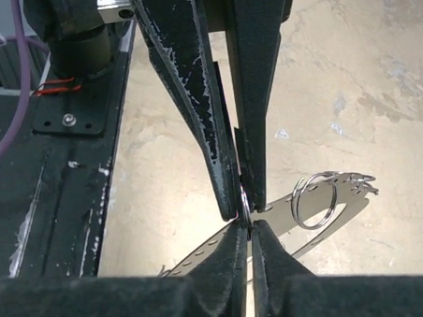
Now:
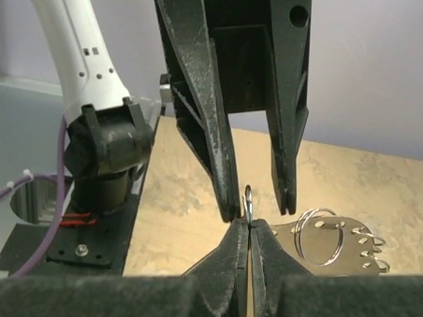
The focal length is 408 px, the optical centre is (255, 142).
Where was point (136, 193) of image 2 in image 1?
[125, 50]
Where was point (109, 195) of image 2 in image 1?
[92, 56]
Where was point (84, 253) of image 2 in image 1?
[72, 123]
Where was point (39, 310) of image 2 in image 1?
on the gripper
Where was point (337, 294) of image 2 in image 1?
on the gripper
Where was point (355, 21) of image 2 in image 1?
out of view
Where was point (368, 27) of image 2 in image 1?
out of view
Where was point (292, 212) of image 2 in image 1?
moved
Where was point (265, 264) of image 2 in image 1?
on the gripper
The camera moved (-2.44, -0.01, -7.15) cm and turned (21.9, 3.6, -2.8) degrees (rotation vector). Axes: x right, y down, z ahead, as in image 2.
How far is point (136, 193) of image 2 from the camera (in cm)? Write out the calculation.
Same point in image 1: (125, 50)
Lens distortion: small
With the camera's turn undone = (125, 50) rotated by (-21.9, -3.6, 2.8) degrees = (99, 201)
Shift in x = 99 − 136 = -37 px
Pixels from centre = 99 − 255 = -156 px
Depth = (focal length × move right − pixels from centre × move ahead) ÷ shift = (408 × (-2.44) − (-156) × (-7.15)) ÷ (-37) = (-995.52 − 1115.4) ÷ (-37) = -2110.92 ÷ (-37) = 57.1 cm
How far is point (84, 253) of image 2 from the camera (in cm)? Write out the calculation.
Same point in image 1: (72, 123)
Lens distortion: small
With the camera's turn undone = (72, 123) rotated by (-21.9, -3.6, 2.8) degrees = (26, 276)
Shift in x = 26 − 84 = -58 px
Pixels from centre = 26 − 255 = -229 px
Depth = (focal length × move right − pixels from centre × move ahead) ÷ shift = (408 × (-2.44) − (-229) × (-7.15)) ÷ (-58) = (-995.52 − 1637.35) ÷ (-58) = -2632.87 ÷ (-58) = 45.4 cm
